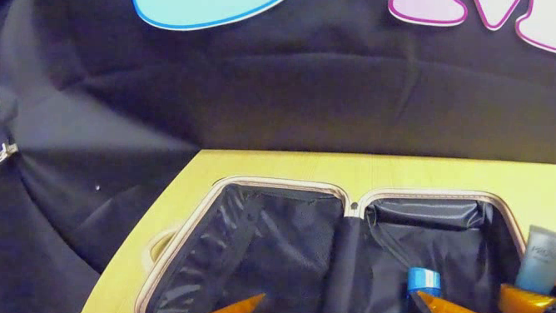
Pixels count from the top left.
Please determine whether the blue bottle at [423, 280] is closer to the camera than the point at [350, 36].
yes
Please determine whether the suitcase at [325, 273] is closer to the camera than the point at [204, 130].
yes
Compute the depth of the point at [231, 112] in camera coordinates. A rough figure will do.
About 51 centimeters.
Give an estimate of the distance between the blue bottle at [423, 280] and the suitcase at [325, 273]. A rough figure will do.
roughly 12 centimeters
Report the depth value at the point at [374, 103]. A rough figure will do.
The depth is 40 centimeters.
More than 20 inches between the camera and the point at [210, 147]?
yes
